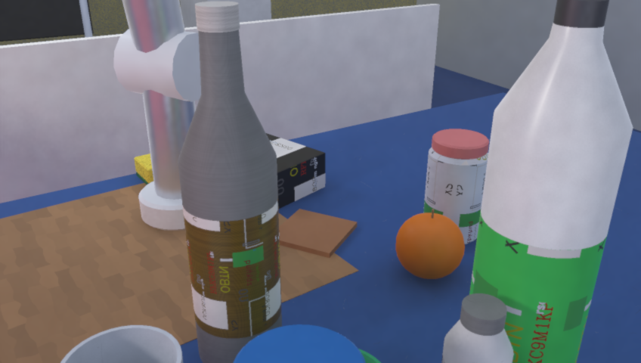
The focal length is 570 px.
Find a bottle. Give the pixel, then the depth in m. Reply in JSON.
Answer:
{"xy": [229, 199], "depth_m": 0.419}

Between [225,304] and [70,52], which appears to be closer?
[225,304]

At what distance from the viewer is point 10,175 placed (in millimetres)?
1003

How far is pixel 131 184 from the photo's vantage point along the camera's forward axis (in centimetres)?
84.1

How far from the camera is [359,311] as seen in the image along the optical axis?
0.571 metres

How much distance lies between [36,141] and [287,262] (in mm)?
607

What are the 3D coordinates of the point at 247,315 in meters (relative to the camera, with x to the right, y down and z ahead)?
(-0.059, 0.109, 0.465)

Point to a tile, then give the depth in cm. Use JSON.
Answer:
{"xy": [315, 232], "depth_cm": 69.9}

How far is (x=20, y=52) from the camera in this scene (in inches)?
37.17

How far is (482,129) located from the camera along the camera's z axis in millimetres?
1064

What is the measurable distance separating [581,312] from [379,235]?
1.043ft

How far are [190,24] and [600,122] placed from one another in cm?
218.3

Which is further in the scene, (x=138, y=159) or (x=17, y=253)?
(x=138, y=159)

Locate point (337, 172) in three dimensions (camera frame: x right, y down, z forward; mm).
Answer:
(26, -13, 882)

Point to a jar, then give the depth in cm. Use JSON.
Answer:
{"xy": [457, 178], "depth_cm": 64.3}

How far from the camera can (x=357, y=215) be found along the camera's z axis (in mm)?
754

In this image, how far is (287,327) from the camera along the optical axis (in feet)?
1.142

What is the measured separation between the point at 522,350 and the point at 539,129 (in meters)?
0.169

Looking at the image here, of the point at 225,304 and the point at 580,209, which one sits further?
the point at 225,304

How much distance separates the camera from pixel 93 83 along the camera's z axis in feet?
3.364
